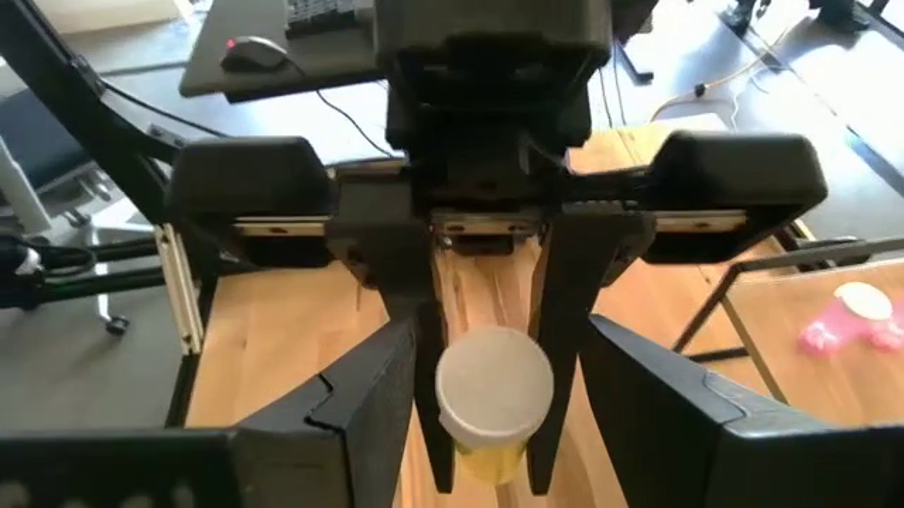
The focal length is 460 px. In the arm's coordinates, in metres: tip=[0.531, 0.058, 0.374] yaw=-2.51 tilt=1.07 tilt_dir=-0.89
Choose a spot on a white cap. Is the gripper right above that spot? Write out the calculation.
White cap: at (495, 371)
Where the gripper would land: (506, 336)
Error right in the image ≈ -0.002 m
Error up in the image ≈ -0.008 m
Image right, in the arm's axes = (cos(yaw), sin(yaw)) = (cos(-2.51), sin(-2.51)) = (-0.807, -0.590)
Image up, in the arm's axes = (-sin(yaw), cos(yaw)) = (0.590, -0.807)
Move = error right * image right + error up * image up = -0.002 * (-0.807, -0.590) + (-0.008) * (0.590, -0.807) = (-0.003, 0.008) m
New position = tip + move = (0.531, 0.058) + (-0.003, 0.008) = (0.528, 0.066) m
Length of the move = sqrt((-0.003)^2 + 0.008^2) = 0.009 m
Lined up (within 0.02 m)? 0.009 < 0.02, so yes
